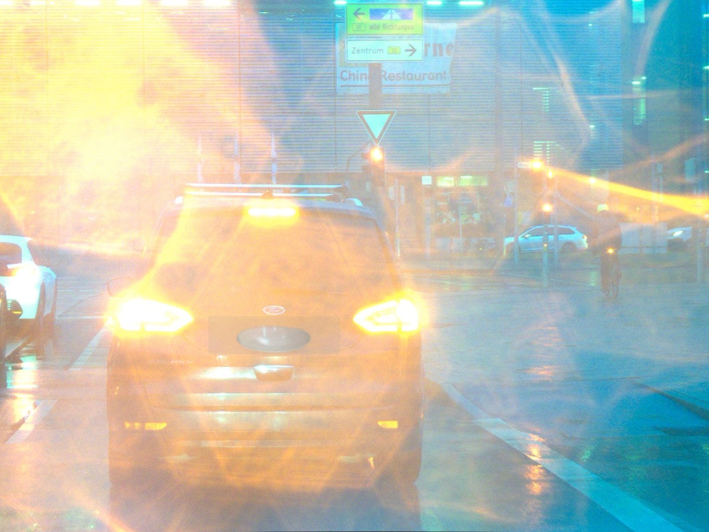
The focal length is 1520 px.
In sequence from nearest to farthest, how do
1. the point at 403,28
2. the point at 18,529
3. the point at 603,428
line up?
the point at 18,529, the point at 603,428, the point at 403,28

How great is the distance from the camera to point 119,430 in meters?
8.22

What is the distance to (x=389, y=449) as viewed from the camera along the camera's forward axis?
818 cm

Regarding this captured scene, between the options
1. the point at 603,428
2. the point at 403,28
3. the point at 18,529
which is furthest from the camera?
the point at 403,28

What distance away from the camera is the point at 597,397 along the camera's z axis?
13.8 m

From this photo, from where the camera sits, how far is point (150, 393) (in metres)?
8.10

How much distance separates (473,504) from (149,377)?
1.85 meters

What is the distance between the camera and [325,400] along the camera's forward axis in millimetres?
8238

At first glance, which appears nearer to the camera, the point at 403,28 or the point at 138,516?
the point at 138,516

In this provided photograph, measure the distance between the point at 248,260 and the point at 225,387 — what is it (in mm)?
688

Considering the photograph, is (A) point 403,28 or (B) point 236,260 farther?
(A) point 403,28

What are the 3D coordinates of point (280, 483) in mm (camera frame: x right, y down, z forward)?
(-397, 1156, 8129)

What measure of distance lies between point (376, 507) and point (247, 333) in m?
1.15

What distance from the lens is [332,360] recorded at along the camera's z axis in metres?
8.15

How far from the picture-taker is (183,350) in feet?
26.6

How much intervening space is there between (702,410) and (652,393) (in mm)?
1155

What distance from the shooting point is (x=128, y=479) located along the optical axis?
8052 mm

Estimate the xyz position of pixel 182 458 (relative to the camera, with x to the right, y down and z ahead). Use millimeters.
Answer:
(-912, 1015, 8079)

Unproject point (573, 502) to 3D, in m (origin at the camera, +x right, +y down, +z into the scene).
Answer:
(1.21, 1.30, 8.39)

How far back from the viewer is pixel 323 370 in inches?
319

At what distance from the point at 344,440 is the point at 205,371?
32.7 inches

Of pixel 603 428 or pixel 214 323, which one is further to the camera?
pixel 603 428

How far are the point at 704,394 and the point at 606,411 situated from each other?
47.5 inches
